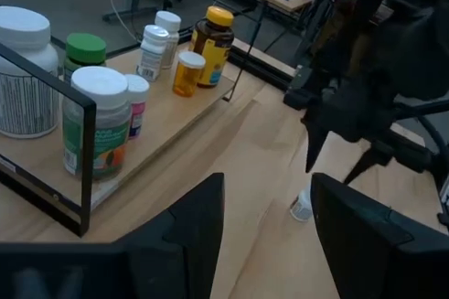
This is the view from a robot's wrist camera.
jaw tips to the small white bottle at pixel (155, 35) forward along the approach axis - 16.3 inches
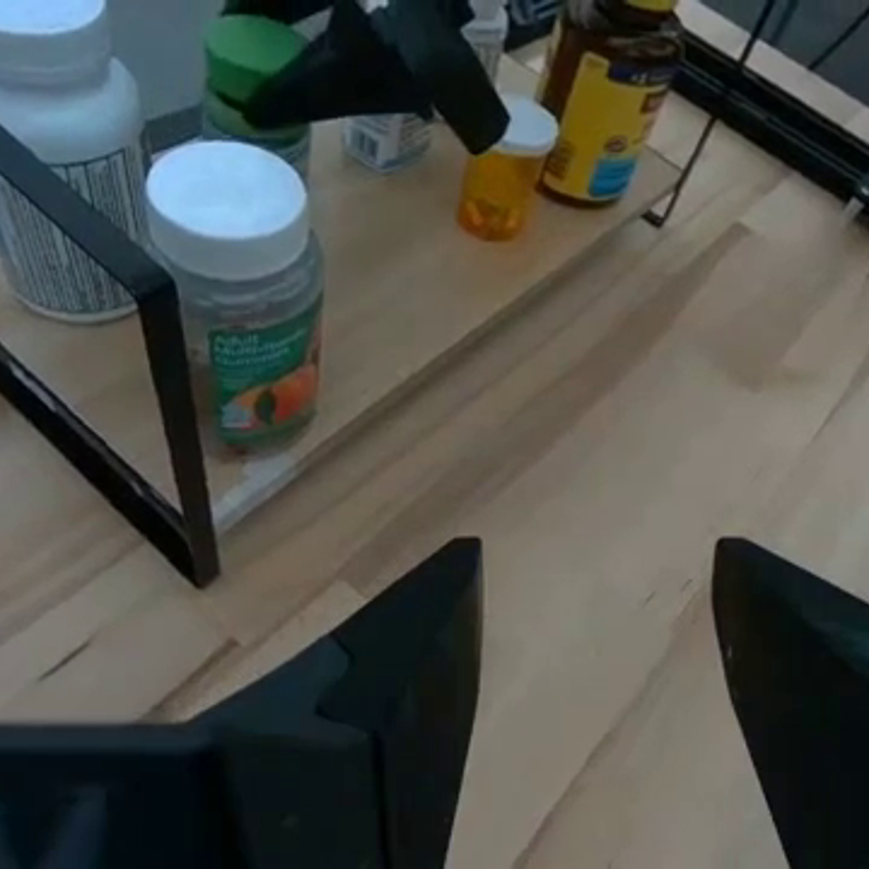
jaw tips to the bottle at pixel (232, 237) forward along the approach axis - 6.0 inches
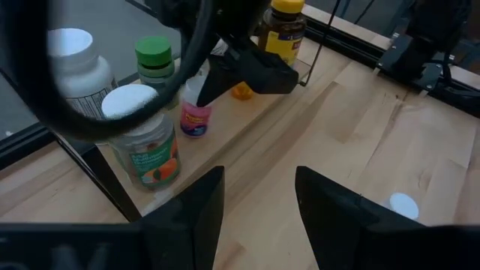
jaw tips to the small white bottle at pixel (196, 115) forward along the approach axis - 7.8 inches
